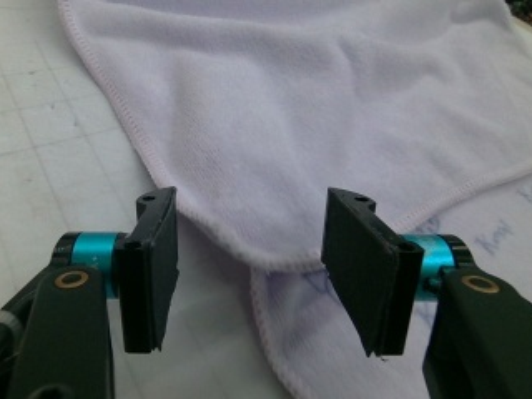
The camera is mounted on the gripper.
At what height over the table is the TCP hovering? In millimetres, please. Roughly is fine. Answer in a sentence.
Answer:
The tool tip's height over the table is 21 mm.
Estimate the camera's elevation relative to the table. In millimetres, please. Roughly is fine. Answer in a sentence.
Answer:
The lens's height over the table is 111 mm.
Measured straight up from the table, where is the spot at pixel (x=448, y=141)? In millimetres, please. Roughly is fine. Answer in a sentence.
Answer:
The spot at pixel (x=448, y=141) is 0 mm above the table.
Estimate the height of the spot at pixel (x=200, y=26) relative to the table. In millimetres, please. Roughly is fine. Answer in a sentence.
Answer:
Relative to the table, the height of the spot at pixel (x=200, y=26) is 19 mm.
